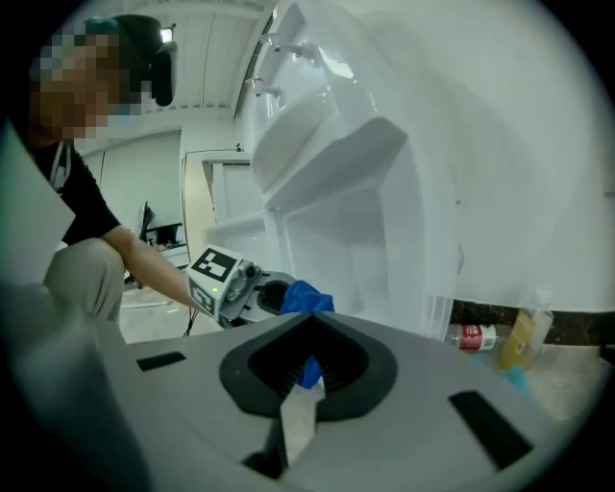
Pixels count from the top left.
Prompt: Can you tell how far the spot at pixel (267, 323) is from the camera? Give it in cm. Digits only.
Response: 8.6

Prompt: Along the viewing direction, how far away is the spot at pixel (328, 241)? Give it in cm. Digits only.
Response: 34.9

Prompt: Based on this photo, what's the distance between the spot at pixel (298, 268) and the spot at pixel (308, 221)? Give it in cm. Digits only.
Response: 11.0

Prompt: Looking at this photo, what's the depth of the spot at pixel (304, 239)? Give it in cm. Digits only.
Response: 32.8

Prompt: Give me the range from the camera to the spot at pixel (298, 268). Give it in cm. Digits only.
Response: 32.7

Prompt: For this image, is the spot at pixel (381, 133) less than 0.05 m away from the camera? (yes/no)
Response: No.

